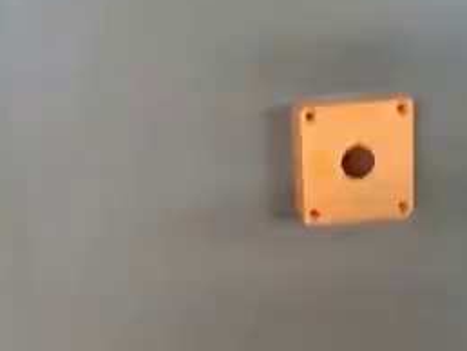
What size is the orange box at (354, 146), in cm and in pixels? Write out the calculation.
Actual size ≈ 7.9 cm
Edges: (353, 99), (356, 220)
Apparent size = √((356 - 353)² + (220 - 99)²) = 121 px
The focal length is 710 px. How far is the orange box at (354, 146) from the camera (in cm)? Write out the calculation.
Distance = focal length · actual size / apparent size = 710 · 7.9 / 121 = 46.4 cm
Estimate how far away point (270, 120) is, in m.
0.474
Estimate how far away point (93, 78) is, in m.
0.467
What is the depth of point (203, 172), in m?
0.484
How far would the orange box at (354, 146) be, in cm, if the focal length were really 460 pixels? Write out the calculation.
Distance = focal length · actual size / apparent size = 460 · 7.9 / 121 = 30.0 cm
